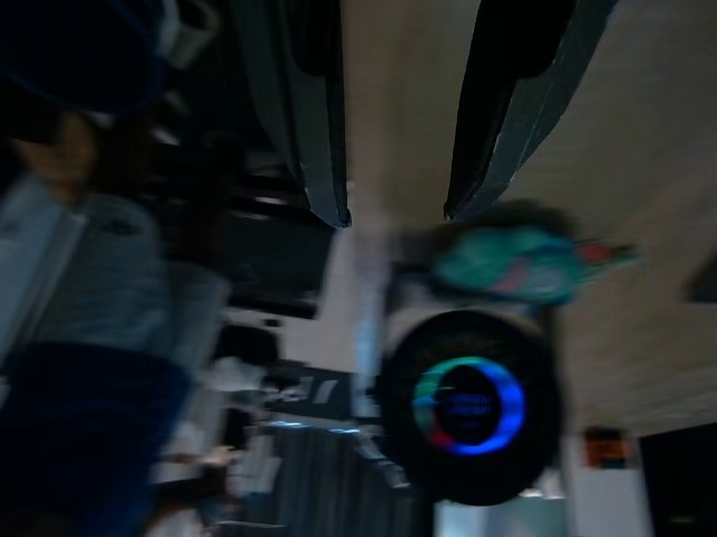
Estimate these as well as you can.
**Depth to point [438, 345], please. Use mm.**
304 mm

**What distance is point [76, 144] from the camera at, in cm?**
100.8 cm

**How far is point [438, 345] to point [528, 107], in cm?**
24.7 cm

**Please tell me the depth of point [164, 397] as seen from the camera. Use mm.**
825 mm

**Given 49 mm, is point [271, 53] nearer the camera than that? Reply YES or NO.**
NO

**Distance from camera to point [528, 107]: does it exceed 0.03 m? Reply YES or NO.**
YES

